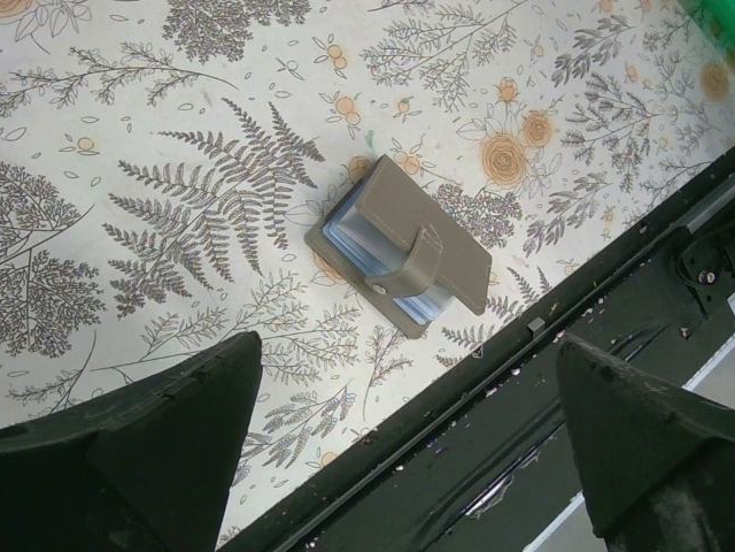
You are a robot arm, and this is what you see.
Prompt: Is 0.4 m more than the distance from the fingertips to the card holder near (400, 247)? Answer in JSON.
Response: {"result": true}

